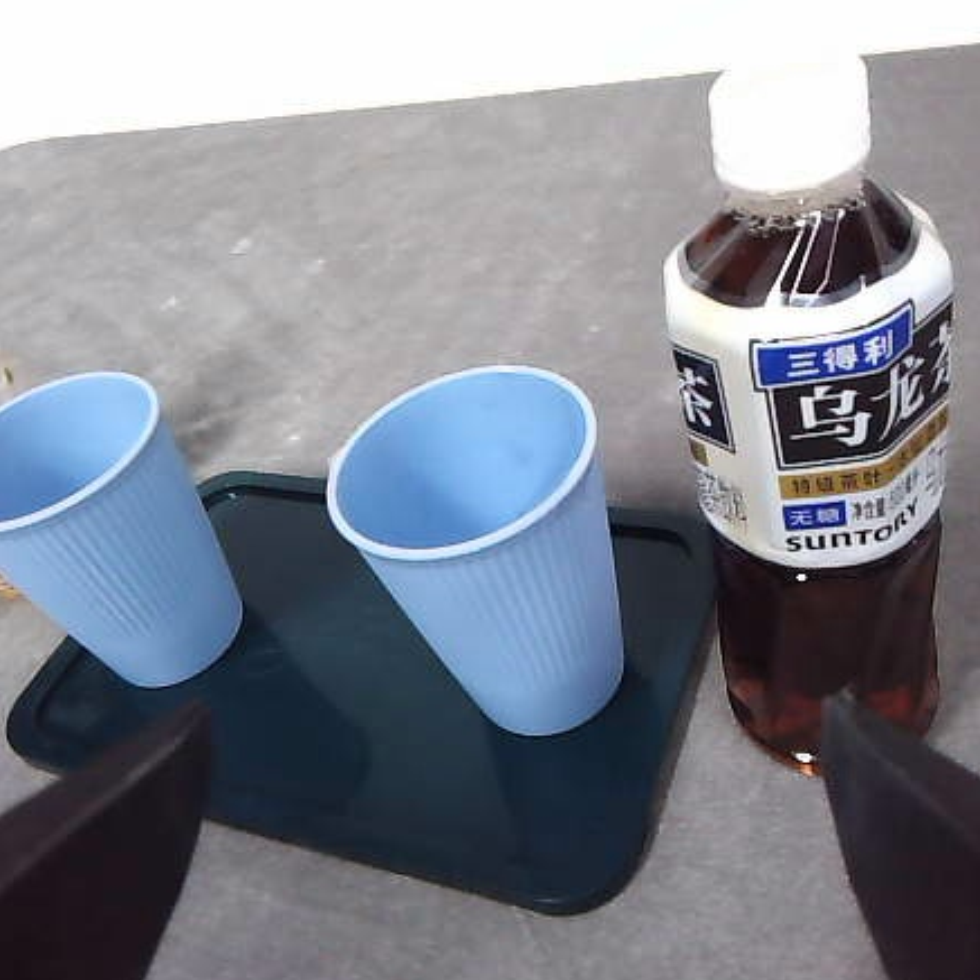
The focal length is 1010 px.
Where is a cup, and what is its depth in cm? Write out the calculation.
Position in the image: (45, 481)
Edges: (39, 606), (174, 444)
Size in pixels = sqrt((174 - 39)^2 + (606 - 444)^2) = 211 px
Physical size: about 7.4 cm
Depth = focal length * physical size / size in pixels = 1010 * 7.4 / 211 = 35.4 cm
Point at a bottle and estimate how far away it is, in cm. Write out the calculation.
Position in the image: (808, 297)
Edges: (688, 434), (947, 393)
Size in pixels = sqrt((947 - 688)^2 + (434 - 393)^2) = 262 px
Physical size: about 5.8 cm
Depth = focal length * physical size / size in pixels = 1010 * 5.8 / 262 = 22.4 cm
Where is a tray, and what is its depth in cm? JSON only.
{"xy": [355, 752], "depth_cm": 35.9}
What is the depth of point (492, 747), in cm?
34.6
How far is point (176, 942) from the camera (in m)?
0.329
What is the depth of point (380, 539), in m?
0.308
